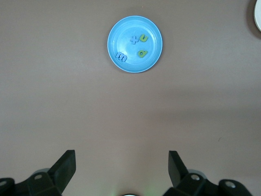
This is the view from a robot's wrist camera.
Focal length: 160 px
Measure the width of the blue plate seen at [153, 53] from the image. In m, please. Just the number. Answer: 0.199
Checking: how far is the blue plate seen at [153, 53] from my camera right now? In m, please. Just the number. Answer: 0.587
